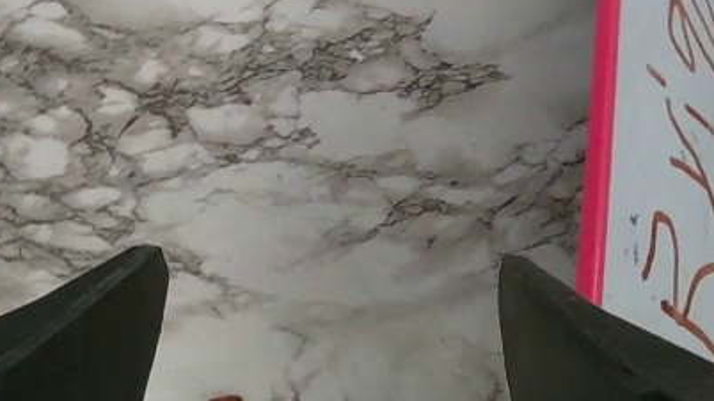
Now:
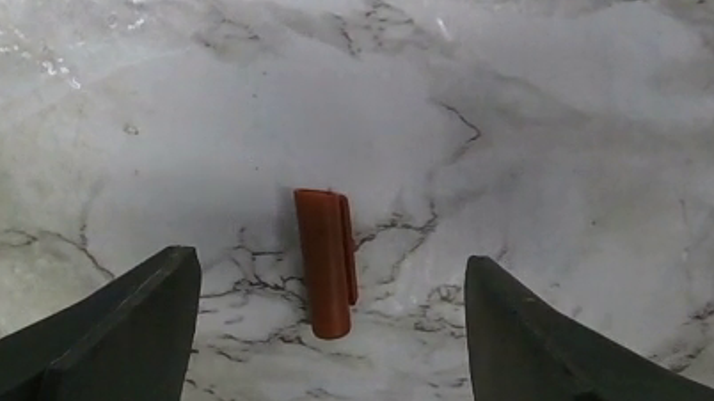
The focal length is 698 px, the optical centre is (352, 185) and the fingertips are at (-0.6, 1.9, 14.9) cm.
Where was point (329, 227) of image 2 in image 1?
out of view
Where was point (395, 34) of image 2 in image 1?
[241, 300]
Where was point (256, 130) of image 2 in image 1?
[179, 376]
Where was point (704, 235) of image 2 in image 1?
[465, 354]
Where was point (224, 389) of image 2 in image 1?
out of view
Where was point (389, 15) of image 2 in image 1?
[235, 291]
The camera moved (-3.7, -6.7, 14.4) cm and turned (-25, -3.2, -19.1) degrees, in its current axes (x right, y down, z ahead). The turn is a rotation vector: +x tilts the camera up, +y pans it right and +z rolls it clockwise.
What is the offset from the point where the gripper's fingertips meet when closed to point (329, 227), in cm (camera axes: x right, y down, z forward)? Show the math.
Match in image 1: out of view, so can't triangulate
Depth ≈ 18.7 cm
Right of the camera = (x - centre x) · depth / focal length = (329 - 352) · 18.7 / 698 = -0.6 cm
Down from the camera = (y - centre y) · depth / focal length = (227 - 185) · 18.7 / 698 = 1.1 cm
Offset = (right, down, depth) - fingertips = (-0.6, 1.1, 18.7) - (-0.6, 1.9, 14.9) = (0.0, -0.8, 3.8) cm
Would closing now pinch that exact spot? no
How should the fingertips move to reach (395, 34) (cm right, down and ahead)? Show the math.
Match in image 1: (241, 300)
Lens distortion: small
With the camera's turn undone = (241, 300) rotated by (25, 3.2, 19.1) degrees = (297, -43)
Disparity in x = 297 - 395 = -98 px
Pixels from centre = 297 - 352 = -55 px
Depth = (focal length · move right - pixels from centre · move ahead) / disparity = (698 · (-3.7) - (-55) · 14.4) / (-98) = (-2582.6 - (-792)) / (-98) = -1790.6 / (-98) = 18.3 cm
Right of the camera = (x - centre x) · depth / focal length = (395 - 352) · 18.3 / 698 = 1.1 cm
Down from the camera = (y - centre y) · depth / focal length = (34 - 185) · 18.3 / 698 = -4.0 cm
Offset = (right, down, depth) - fingertips = (1.1, -4.0, 18.3) - (-0.6, 1.9, 14.9) = (1.7, -5.9, 3.4) cm
Would closing now pinch that exact spot? no
